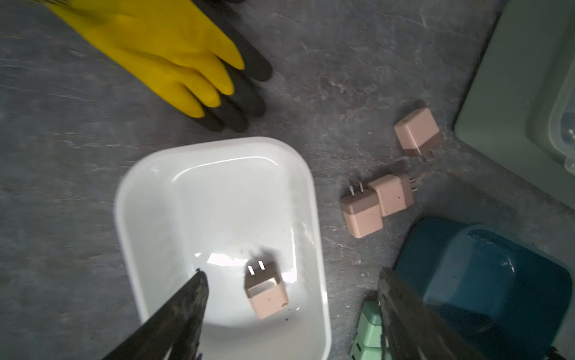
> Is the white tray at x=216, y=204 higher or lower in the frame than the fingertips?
higher
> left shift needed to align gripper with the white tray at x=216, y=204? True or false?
true
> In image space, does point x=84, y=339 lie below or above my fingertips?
below
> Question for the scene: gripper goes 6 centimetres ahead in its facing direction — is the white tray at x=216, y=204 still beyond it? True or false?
true
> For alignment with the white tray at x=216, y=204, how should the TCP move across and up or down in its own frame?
left by 8.4 centimetres, down by 4.5 centimetres
